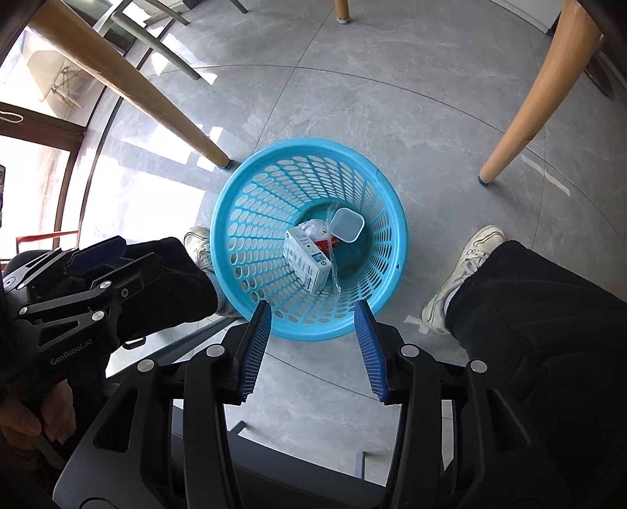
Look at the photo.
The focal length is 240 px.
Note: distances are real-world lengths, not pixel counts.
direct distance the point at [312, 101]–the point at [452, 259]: 530 millimetres
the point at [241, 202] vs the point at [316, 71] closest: the point at [241, 202]
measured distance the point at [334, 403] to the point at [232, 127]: 821 millimetres
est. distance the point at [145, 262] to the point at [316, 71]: 680 millimetres
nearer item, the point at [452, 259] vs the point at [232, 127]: the point at [452, 259]
